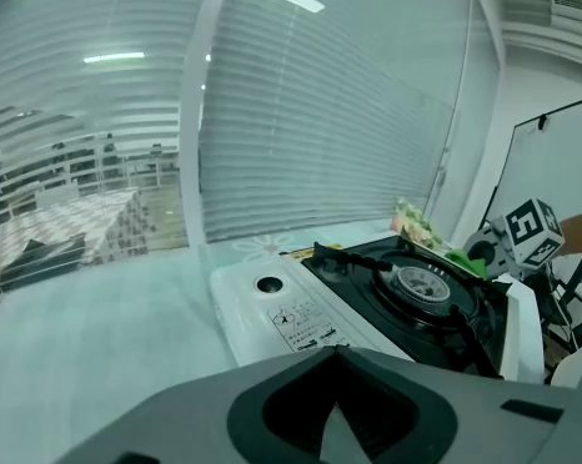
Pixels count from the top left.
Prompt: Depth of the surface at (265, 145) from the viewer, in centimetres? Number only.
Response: 40.1

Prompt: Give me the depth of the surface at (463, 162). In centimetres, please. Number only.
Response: 94.6

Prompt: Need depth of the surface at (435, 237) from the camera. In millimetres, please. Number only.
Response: 438

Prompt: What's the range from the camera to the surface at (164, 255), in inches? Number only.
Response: 13.5

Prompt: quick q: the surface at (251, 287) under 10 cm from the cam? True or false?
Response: False

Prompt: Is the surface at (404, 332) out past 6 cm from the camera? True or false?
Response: True

